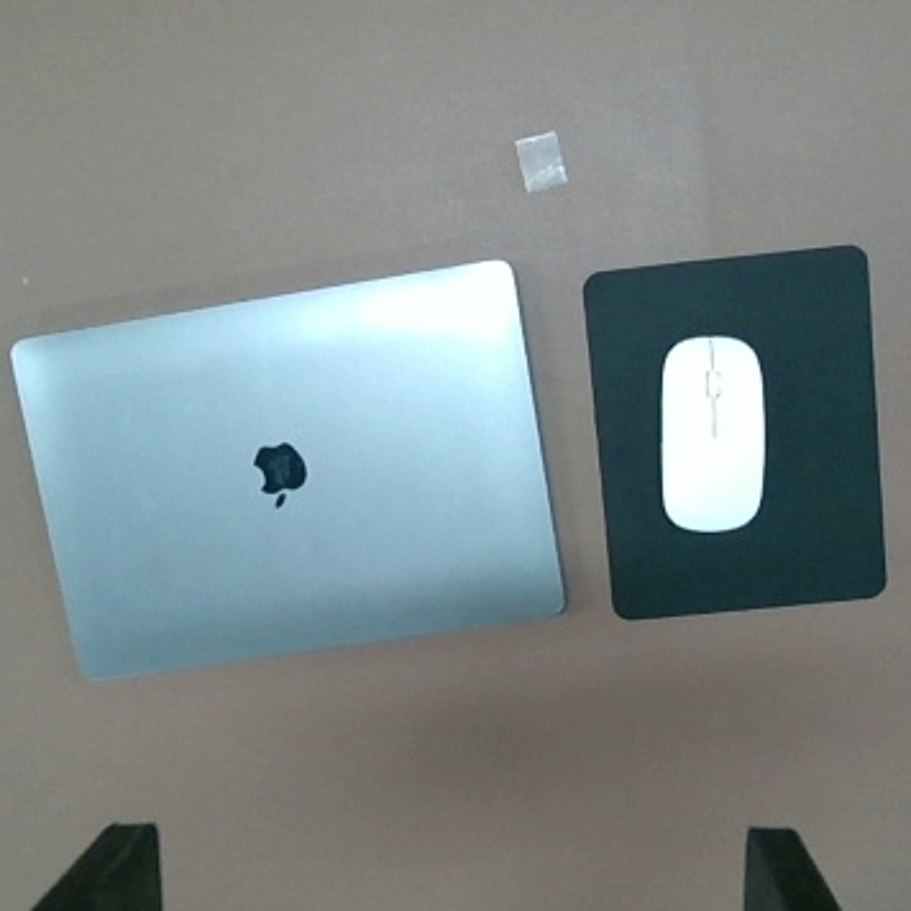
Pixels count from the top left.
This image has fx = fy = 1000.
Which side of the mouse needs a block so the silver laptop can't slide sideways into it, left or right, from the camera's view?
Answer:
left
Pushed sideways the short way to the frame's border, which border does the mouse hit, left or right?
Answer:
right
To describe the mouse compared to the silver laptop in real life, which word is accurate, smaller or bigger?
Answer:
smaller
